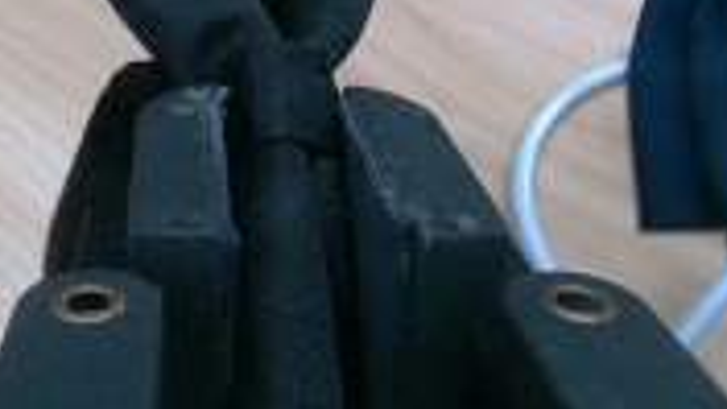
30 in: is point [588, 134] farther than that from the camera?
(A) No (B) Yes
(A) No

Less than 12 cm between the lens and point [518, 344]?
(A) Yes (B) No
(A) Yes

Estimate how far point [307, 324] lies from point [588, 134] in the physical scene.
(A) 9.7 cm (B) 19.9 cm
(B) 19.9 cm

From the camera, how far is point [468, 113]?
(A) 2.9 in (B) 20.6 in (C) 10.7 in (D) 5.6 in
(C) 10.7 in

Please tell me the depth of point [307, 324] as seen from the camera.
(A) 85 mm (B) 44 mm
(A) 85 mm

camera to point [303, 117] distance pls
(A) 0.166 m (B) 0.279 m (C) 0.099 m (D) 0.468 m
(C) 0.099 m

